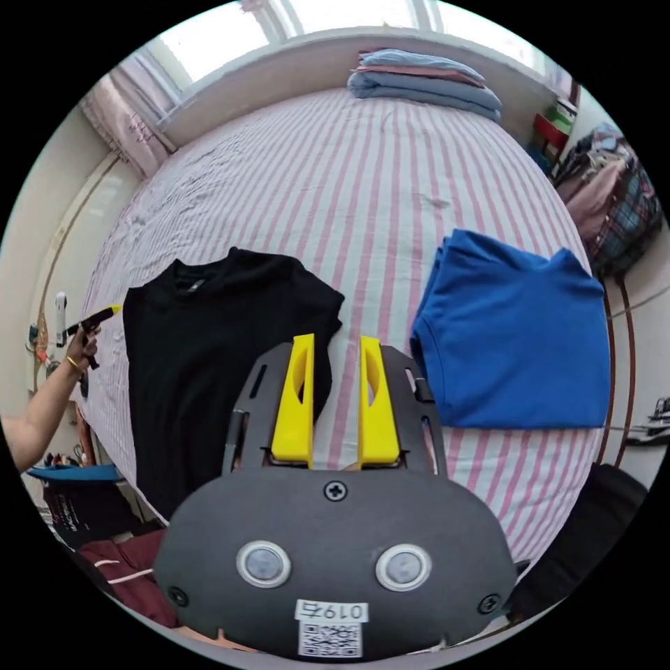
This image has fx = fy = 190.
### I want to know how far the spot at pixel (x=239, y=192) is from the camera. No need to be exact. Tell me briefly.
Roughly 0.38 m.

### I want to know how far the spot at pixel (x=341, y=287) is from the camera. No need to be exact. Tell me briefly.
Roughly 0.27 m.

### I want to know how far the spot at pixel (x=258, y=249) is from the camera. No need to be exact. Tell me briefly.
Roughly 0.32 m.

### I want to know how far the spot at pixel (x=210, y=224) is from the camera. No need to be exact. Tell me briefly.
Roughly 0.37 m.

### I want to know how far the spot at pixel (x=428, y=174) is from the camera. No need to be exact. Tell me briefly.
Roughly 0.28 m.

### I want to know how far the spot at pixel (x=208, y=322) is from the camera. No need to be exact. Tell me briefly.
Roughly 0.31 m.

